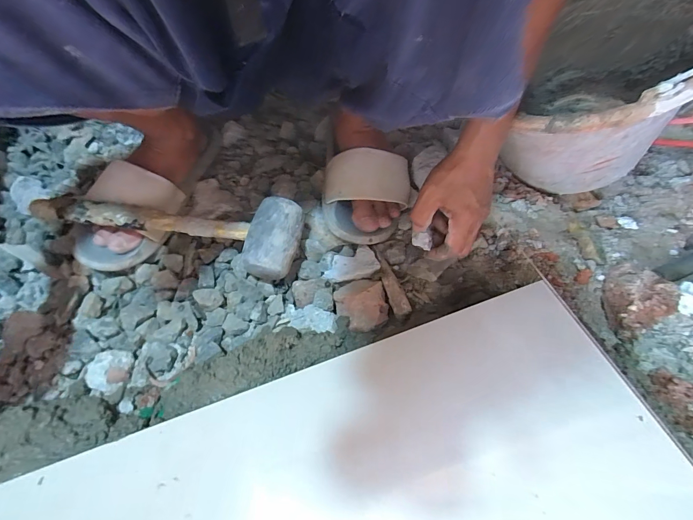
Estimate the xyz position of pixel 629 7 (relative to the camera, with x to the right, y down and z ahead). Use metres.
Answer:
(0.357, -0.319, 0.452)

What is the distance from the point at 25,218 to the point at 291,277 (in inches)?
15.40

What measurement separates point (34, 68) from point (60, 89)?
16mm

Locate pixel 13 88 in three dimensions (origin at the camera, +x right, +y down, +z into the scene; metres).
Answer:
(-0.180, -0.093, 0.193)

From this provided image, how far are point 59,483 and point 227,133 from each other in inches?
18.81

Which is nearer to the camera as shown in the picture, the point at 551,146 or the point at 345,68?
the point at 345,68

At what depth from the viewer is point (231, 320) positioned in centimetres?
42.2

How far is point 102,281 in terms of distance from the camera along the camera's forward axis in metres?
0.442

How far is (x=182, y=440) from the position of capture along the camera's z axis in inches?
11.75

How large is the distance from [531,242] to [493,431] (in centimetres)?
26.4

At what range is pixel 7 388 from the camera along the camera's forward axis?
0.367 metres

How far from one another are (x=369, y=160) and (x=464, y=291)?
20.7 cm

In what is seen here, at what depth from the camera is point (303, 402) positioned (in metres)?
0.314

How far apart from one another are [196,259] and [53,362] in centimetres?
18.1

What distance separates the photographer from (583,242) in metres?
0.462

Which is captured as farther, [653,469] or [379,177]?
[379,177]

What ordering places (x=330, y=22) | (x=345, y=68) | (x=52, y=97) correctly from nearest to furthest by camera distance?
(x=52, y=97) → (x=330, y=22) → (x=345, y=68)

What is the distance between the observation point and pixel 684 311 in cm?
41.7

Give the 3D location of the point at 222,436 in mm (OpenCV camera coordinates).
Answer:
(-106, 150, 303)

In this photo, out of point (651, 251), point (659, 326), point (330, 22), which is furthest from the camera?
point (651, 251)

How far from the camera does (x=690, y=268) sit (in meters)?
0.449

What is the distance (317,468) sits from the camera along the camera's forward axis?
0.949 ft

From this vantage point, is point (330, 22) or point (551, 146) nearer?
point (330, 22)
